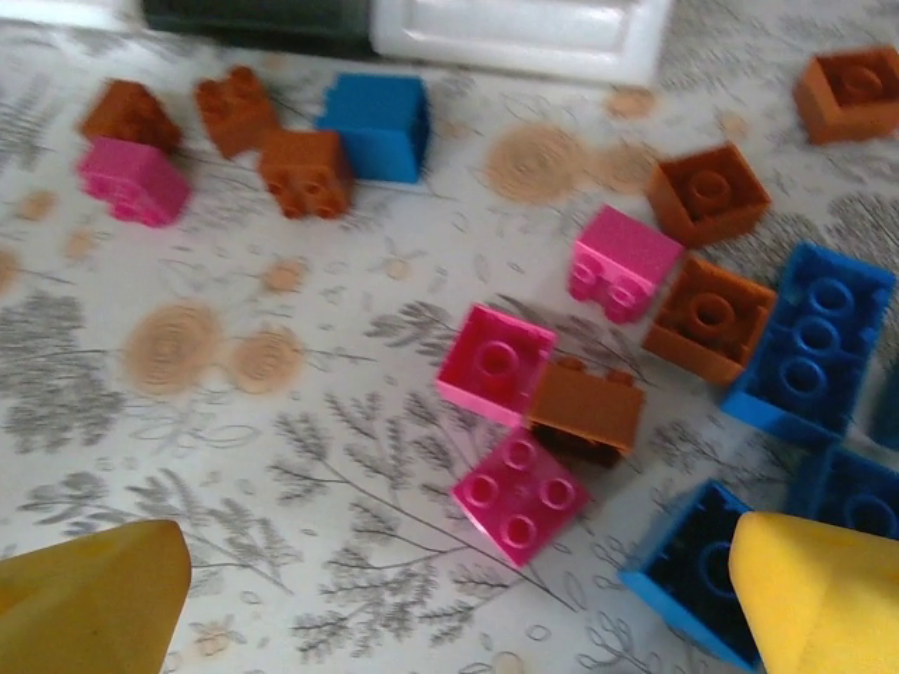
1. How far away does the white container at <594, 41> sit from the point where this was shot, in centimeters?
22.2
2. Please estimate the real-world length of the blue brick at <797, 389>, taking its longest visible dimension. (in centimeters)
6.6
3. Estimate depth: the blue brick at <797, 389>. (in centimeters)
18.0
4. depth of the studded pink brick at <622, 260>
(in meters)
0.183
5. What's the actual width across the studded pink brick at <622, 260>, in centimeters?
3.1
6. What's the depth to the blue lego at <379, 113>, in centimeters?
22.1
